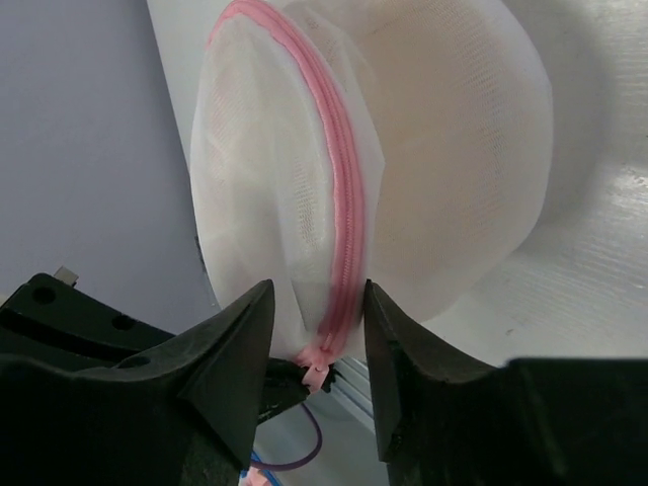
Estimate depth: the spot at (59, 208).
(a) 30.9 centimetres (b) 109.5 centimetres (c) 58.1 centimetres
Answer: c
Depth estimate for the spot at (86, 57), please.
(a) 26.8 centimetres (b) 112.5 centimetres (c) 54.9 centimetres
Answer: c
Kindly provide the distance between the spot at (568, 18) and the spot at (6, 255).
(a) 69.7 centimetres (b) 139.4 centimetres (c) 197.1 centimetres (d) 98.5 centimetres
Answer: a
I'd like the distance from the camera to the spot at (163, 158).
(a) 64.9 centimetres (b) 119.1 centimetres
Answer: a
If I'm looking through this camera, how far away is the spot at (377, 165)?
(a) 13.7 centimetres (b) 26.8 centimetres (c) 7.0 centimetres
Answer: a
